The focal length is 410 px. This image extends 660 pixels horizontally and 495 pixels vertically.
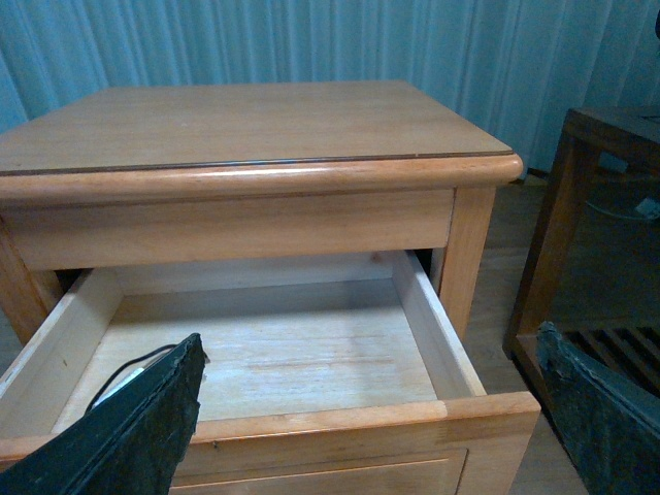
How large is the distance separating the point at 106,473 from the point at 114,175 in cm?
30.6

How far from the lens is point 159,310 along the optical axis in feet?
1.578

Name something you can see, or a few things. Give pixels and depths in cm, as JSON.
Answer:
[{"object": "drawer", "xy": [432, 341], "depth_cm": 37.5}]

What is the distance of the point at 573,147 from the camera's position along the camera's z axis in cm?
64.0

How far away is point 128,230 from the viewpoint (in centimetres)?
35.5

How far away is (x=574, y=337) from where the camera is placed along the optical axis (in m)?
0.842

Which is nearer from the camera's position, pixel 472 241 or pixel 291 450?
pixel 291 450

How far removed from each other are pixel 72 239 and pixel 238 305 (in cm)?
19.3

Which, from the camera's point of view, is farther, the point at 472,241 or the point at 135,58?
the point at 135,58

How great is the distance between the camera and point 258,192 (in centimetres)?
33.9

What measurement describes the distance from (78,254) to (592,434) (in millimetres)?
398

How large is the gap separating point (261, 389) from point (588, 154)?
2.003ft

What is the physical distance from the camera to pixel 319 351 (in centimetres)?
42.6

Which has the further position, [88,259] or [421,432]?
[88,259]

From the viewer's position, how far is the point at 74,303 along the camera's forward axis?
0.386m

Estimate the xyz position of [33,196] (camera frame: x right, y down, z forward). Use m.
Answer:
(-0.232, -0.044, 0.318)

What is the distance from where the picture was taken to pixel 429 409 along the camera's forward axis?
0.781ft

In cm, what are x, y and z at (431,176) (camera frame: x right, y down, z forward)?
(8.5, -6.4, 34.6)
